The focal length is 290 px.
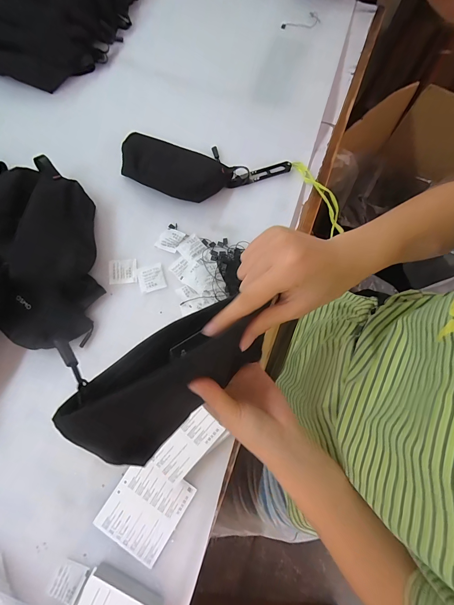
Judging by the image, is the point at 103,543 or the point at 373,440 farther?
the point at 103,543

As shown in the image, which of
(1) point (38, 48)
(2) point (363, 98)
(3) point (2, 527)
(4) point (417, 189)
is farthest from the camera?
(2) point (363, 98)

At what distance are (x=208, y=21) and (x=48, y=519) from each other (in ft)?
2.939

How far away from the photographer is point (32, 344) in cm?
40.4

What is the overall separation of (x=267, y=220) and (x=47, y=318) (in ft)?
1.208

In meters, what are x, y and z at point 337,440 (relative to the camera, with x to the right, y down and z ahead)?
(0.114, 0.142, 0.301)

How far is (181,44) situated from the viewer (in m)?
0.589

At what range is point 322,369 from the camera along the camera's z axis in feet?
1.227

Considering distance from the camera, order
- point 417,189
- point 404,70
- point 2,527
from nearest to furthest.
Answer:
1. point 2,527
2. point 417,189
3. point 404,70

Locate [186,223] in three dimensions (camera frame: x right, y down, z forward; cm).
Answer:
(-6.7, -12.9, 48.2)

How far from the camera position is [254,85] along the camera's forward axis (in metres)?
0.560

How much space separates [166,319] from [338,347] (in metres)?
0.243

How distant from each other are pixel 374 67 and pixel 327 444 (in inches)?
55.54

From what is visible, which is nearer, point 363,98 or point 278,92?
point 278,92

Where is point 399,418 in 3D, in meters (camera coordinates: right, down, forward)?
(0.153, 0.103, 0.260)

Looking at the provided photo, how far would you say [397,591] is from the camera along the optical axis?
0.826 ft

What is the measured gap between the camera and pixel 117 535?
360mm

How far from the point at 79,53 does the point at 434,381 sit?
0.741 meters

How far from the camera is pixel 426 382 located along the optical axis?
0.823 ft

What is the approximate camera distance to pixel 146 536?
1.193 ft

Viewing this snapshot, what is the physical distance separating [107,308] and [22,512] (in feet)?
0.910

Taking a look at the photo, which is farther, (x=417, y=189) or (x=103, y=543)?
(x=417, y=189)

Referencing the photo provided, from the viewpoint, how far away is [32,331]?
41.0 centimetres
